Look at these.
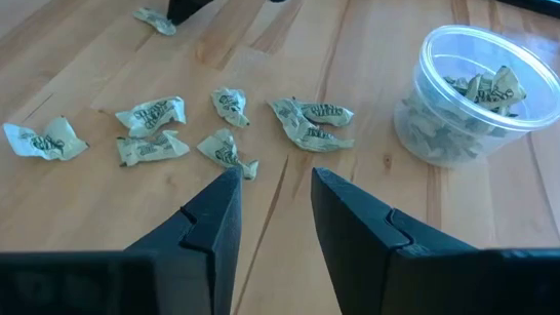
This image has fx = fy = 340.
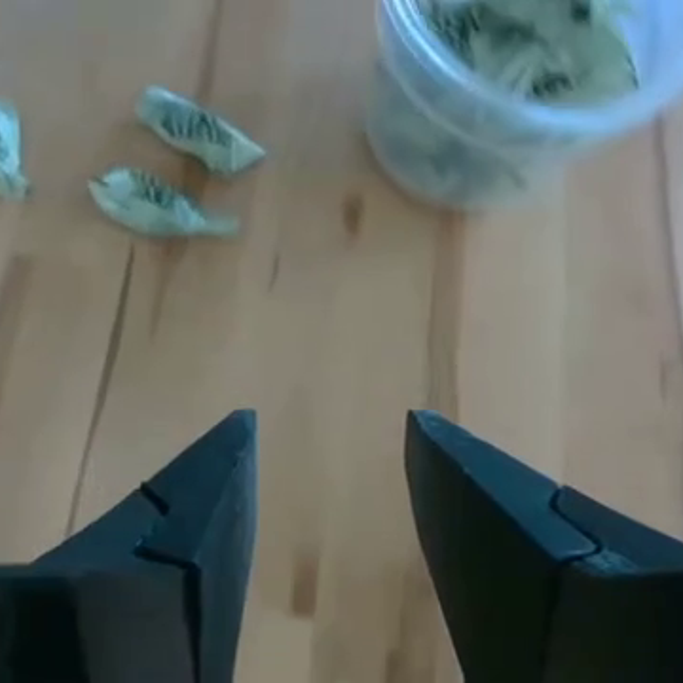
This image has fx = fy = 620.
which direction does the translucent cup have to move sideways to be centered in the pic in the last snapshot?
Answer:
left
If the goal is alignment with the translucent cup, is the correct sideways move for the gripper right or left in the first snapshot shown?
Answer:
right
